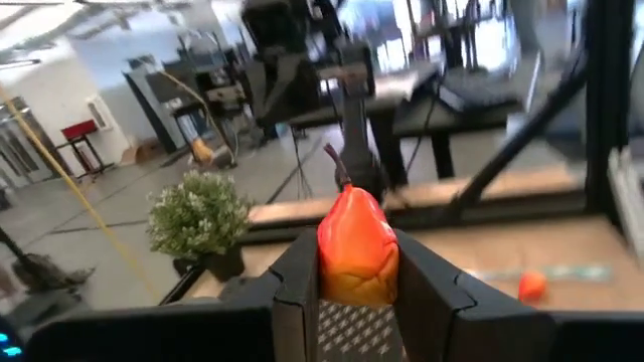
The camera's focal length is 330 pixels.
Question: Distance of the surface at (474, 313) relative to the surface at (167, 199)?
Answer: 1.9 ft.

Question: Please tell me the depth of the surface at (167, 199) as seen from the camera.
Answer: 1.9 ft.

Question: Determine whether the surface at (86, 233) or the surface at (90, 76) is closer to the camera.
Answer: The surface at (86, 233).

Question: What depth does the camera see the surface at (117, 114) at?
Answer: 16.3 ft.

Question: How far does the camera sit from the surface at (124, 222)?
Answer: 12.1 ft.

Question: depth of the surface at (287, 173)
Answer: 12.7 ft.

